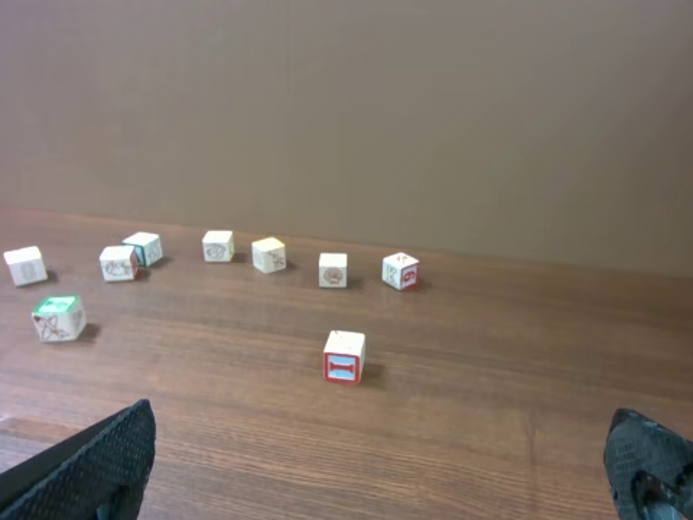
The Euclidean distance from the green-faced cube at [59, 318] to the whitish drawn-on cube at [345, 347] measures 25.6 centimeters.
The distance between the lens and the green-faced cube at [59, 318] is 40.8 centimeters.
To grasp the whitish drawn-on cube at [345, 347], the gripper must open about 3.3 centimeters.
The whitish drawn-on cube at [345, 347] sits 38.0 centimeters from the camera.
